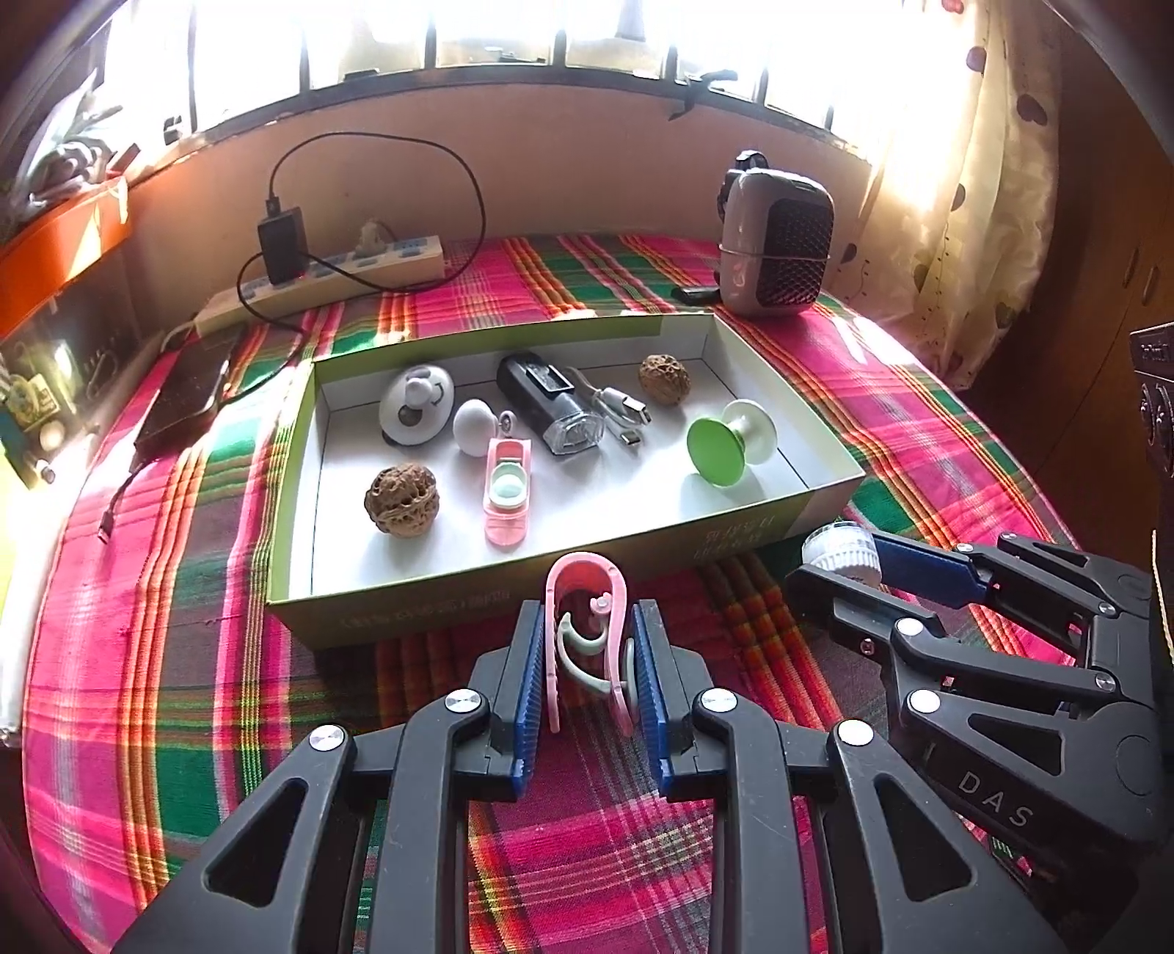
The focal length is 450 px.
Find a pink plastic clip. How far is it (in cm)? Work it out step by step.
Location: (507, 465)
Edges: (506, 437), (506, 545)
Size in the image = 545 - 437 = 108 px
Physical size ≈ 4.6 cm
Distance from the camera = focal length × physical size / size in the image = 450 × 4.6 / 108 = 19.2 cm
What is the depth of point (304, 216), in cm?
34.7
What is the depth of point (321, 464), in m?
0.197
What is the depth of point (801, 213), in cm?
28.1
